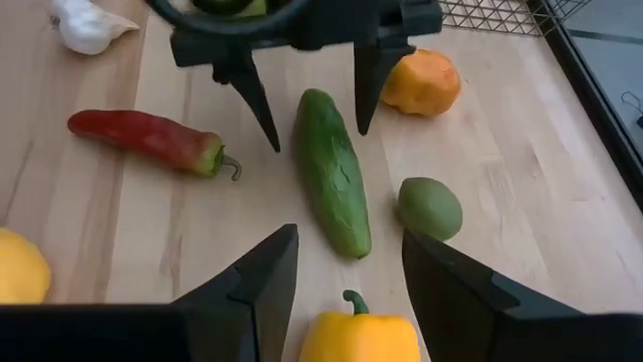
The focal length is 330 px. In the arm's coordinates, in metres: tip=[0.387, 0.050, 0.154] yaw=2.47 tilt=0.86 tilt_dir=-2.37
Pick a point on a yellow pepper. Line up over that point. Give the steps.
Yellow pepper: at (359, 337)
Spot straight below the gripper: (307, 306)
Offset right in the image ≈ 0.023 m
Offset up in the image ≈ -0.025 m
Image right, in the arm's axes = (cos(yaw), sin(yaw)) = (cos(2.47), sin(2.47)) = (-0.783, 0.622)
Image up, in the arm's axes = (-sin(yaw), cos(yaw)) = (-0.622, -0.783)
Move = offset right × image right + offset up × image up = 0.023 × (-0.783, 0.622) + (-0.025) × (-0.622, -0.783) = (-0.002, 0.034) m
Target = tip + move = (0.387, 0.050) + (-0.002, 0.034) = (0.385, 0.084) m
Length of the move = √((-0.002)² + 0.034²) = 0.034 m
Lined up to begin with (within 0.02 m)? 0.034 ≥ 0.02, so no
